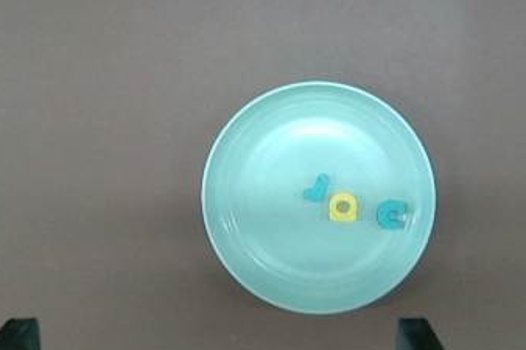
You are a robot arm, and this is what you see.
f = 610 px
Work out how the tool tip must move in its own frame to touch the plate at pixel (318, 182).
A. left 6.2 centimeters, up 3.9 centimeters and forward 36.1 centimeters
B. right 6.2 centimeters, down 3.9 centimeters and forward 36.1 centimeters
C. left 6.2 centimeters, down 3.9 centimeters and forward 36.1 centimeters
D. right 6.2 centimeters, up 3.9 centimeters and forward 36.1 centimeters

B

